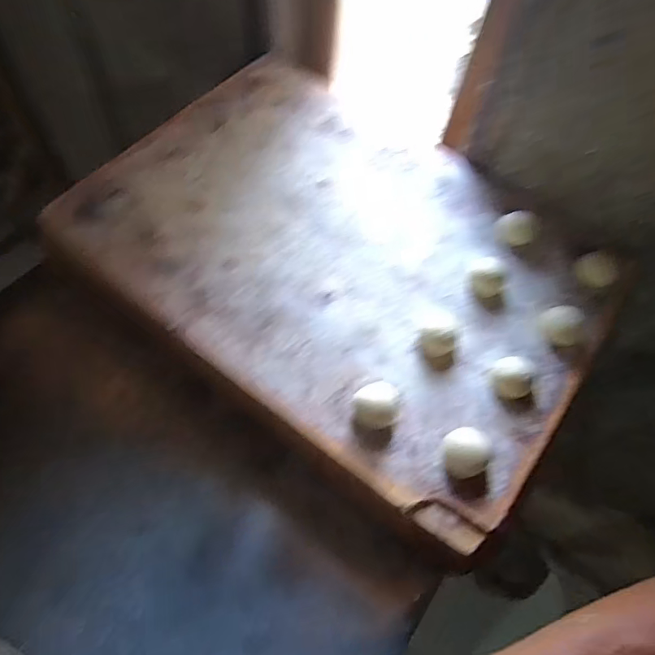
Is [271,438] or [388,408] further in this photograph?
[271,438]

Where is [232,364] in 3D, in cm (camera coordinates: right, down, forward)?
(-9.9, 3.9, 50.6)

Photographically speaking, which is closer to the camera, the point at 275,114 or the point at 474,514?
the point at 474,514

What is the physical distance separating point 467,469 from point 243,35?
0.701m

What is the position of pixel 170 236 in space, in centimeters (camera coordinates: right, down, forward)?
(-19.0, -11.0, 58.6)

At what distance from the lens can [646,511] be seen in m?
0.986

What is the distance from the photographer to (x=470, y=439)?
18.29 inches

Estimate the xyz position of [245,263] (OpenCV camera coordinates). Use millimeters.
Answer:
(-97, -76, 576)

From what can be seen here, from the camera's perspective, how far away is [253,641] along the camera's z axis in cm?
47.1

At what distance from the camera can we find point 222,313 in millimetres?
539

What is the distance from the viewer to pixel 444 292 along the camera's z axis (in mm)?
565

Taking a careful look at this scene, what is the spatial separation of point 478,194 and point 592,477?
76.1 centimetres

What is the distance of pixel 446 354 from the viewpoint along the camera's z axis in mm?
527

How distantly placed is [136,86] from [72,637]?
1039 mm

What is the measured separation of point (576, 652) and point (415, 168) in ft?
1.853

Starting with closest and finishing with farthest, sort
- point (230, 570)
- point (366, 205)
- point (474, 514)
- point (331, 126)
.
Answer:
1. point (474, 514)
2. point (230, 570)
3. point (366, 205)
4. point (331, 126)

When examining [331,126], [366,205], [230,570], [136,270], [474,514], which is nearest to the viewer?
[474,514]

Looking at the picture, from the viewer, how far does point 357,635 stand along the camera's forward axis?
0.480m

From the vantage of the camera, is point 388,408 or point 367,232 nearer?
point 388,408

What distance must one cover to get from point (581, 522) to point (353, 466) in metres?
0.944

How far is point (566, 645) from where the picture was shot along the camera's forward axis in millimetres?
279

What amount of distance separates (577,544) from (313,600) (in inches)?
38.71

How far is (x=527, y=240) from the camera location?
0.592 m
